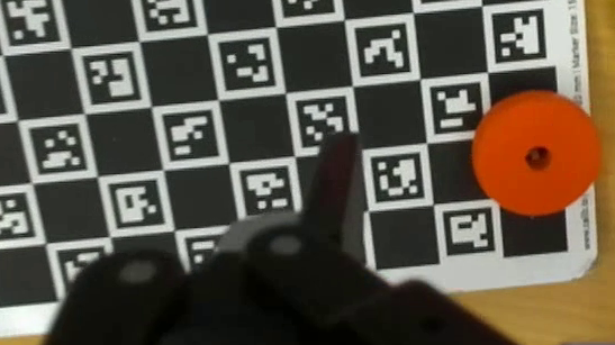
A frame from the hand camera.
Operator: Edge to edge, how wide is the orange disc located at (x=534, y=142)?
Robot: ~3.7 cm.
